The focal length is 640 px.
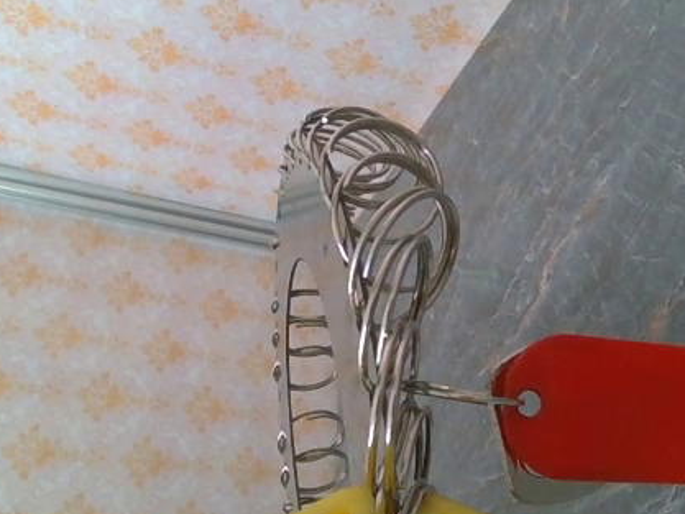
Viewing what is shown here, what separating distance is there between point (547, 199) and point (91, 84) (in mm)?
528

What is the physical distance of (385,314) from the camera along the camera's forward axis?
8.9 cm

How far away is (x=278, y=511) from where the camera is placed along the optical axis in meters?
0.801

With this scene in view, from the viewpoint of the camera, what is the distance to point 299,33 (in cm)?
64.3

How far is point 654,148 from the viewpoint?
345mm

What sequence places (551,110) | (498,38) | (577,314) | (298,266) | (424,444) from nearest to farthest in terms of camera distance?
(424,444) < (298,266) < (577,314) < (551,110) < (498,38)

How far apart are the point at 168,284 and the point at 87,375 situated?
0.156 meters

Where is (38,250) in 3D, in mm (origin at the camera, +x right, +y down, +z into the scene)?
(-387, -7, 858)

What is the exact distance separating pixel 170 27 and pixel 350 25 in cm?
17.8

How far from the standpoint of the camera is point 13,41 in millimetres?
683

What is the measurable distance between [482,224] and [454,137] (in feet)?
0.428

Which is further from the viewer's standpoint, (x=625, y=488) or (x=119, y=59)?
(x=119, y=59)

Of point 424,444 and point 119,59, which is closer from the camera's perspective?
point 424,444

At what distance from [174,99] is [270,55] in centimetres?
13.6

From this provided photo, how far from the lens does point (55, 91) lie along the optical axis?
74.2 cm

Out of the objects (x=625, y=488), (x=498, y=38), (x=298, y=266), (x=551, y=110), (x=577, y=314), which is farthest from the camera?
(x=498, y=38)

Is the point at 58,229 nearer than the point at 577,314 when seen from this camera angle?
No

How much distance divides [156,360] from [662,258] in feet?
2.199

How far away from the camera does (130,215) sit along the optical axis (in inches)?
35.51

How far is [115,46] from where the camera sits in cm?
68.0

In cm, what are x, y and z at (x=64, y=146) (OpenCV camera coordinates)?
(-34.1, -13.5, 83.0)

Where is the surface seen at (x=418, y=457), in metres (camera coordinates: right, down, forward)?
(0.010, 0.027, 0.086)

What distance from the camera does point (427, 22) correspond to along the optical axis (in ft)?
2.012
